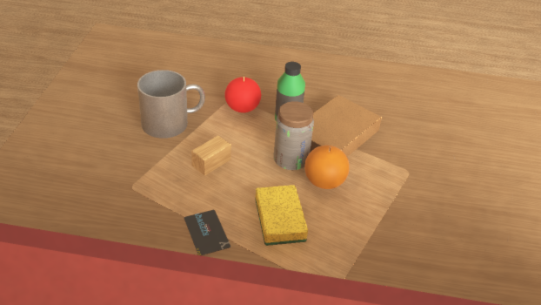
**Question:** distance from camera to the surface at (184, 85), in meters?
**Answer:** 1.136 m.

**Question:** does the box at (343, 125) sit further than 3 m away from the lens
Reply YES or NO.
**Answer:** NO.

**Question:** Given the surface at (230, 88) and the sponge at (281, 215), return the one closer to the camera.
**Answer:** The sponge at (281, 215).

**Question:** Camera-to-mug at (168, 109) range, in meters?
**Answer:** 1.125 m.

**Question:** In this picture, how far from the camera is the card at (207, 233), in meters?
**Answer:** 0.995 m.

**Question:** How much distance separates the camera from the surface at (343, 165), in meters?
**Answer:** 1.050 m.

